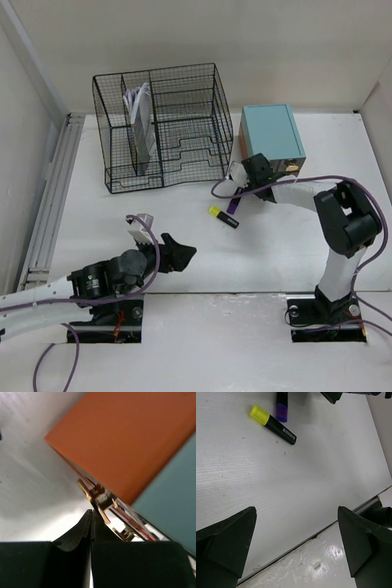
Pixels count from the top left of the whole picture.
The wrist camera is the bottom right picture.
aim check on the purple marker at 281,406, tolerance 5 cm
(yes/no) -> yes
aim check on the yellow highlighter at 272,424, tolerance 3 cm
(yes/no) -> no
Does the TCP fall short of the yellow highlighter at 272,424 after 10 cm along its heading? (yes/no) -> yes
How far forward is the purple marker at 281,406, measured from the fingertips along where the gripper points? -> around 264 mm
